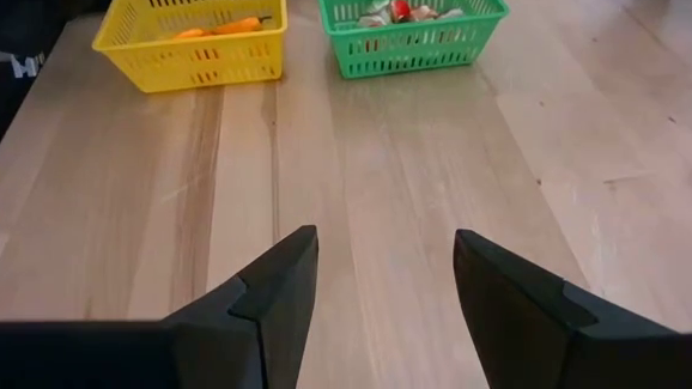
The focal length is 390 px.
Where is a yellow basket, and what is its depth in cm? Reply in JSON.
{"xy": [165, 5], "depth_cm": 37.9}
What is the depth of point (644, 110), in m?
0.320
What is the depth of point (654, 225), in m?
0.257
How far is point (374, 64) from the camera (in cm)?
33.9
